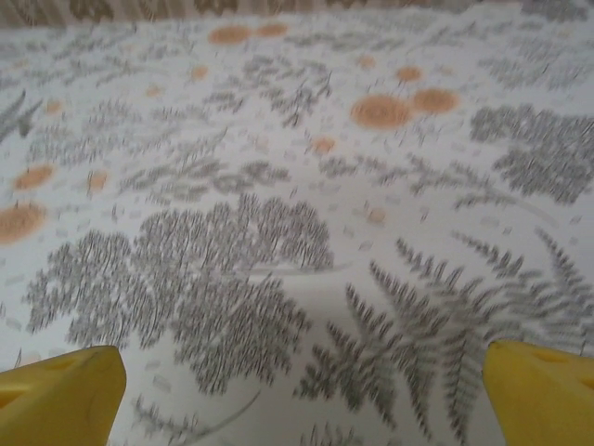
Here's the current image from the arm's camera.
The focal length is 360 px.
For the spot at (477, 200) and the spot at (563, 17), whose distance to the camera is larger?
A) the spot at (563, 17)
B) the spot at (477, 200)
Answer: A
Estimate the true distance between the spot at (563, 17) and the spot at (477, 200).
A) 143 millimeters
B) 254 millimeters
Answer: B
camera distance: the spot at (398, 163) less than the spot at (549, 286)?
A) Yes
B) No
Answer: B
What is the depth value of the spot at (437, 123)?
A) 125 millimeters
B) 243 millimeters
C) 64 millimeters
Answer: B
